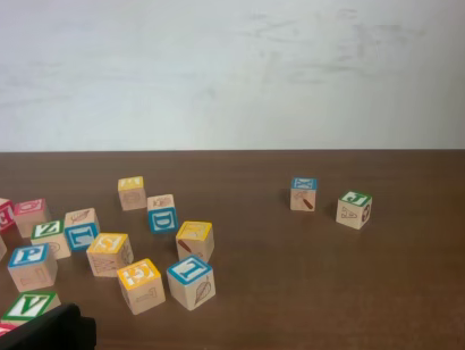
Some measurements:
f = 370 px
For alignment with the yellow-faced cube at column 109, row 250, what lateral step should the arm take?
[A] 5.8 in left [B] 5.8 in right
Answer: A
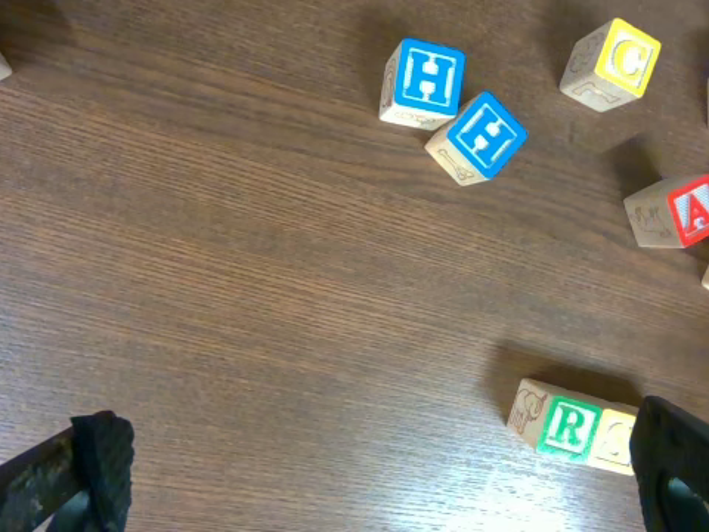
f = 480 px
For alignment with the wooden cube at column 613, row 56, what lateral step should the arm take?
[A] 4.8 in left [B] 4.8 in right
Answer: B
